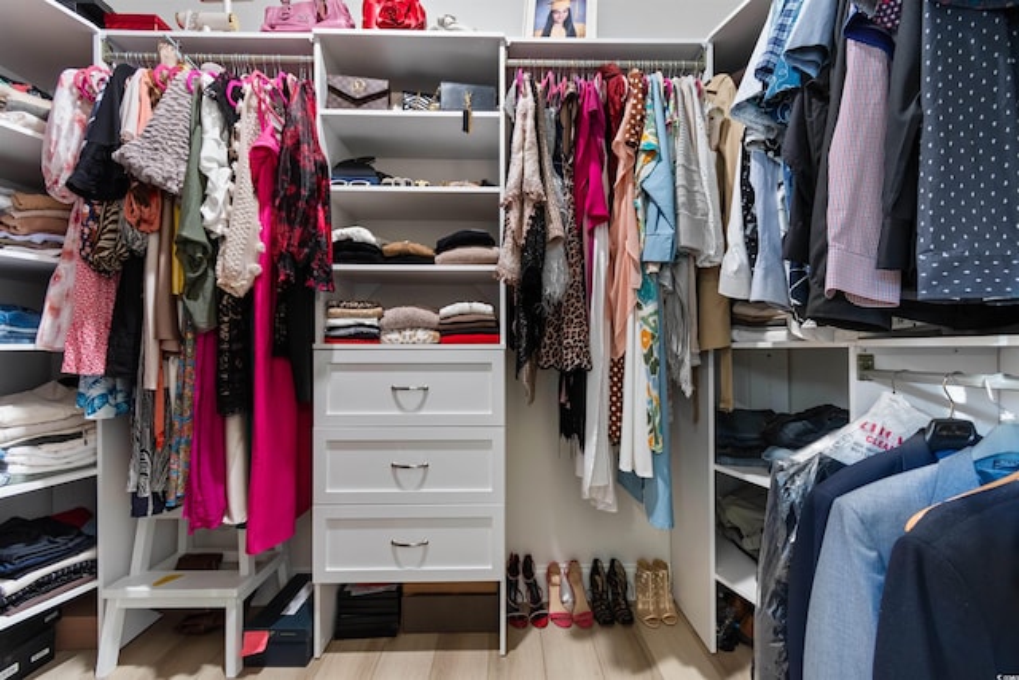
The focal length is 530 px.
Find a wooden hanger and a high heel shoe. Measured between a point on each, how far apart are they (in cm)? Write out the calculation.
Wooden hanger: pixel (962, 496), depth ≈ 86.6 cm
High heel shoe: pixel (534, 594), depth ≈ 193.2 cm
Gap in the image plane ≈ 93.4 cm
Depth gap = 193.2 − 86.6 = 106.6 cm
Straight-line distance = √(gap in the image plane² + depth gap²) = √(93.4² + 106.6²) = 141.7 cm
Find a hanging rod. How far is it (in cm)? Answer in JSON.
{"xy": [209, 58], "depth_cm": 176.0}
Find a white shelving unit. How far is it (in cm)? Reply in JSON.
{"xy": [413, 394], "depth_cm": 165.6}
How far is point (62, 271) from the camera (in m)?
1.563
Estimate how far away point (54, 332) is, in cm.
155.9
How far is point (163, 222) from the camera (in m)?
1.517
